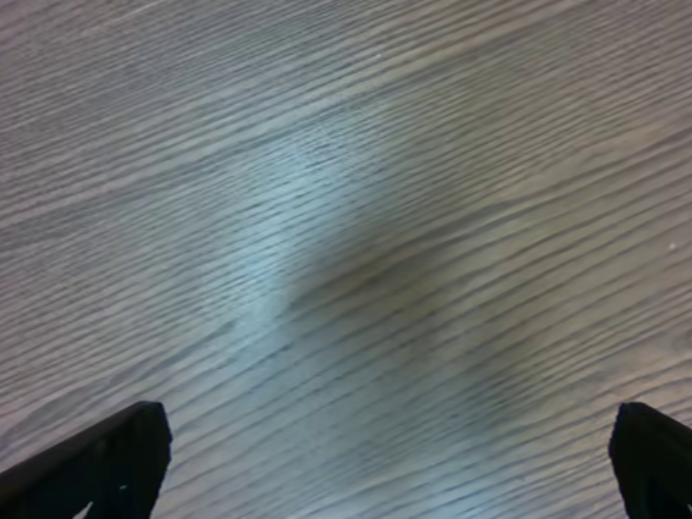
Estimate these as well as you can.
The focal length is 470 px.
Q1. What depth would a depth sensor at the camera report for pixel (339, 186) in inches? Just the number.
A1. 10.0

Q2. What's the depth of pixel (5, 424) in this frame in inches? Just the number.
A2. 10.6

Q3. Camera distance of pixel (154, 248) in inches? Just the number.
A3. 10.2

Q4. Looking at this photo, what's the depth of pixel (10, 229) in inches? Just the number.
A4. 10.2

